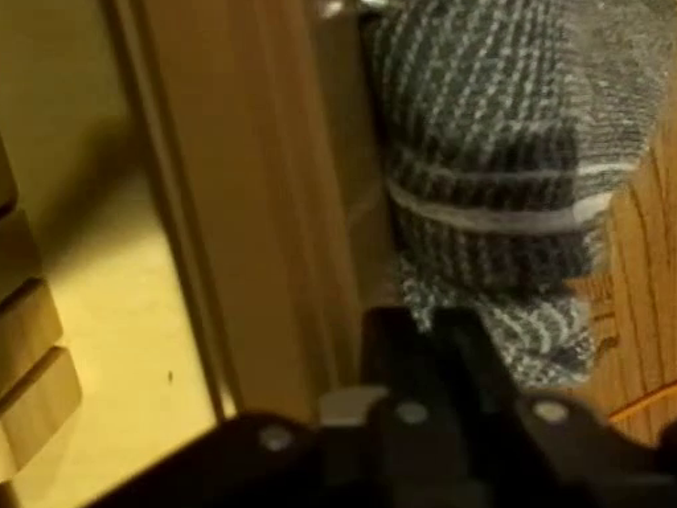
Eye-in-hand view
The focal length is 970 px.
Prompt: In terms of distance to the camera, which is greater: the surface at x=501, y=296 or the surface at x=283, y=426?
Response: surface at x=501, y=296

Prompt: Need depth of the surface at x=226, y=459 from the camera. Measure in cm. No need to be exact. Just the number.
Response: 11

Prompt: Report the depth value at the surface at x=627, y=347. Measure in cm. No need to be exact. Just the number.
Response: 114

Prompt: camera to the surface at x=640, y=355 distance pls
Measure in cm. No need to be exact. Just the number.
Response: 114

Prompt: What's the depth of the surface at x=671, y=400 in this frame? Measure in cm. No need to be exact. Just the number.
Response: 115

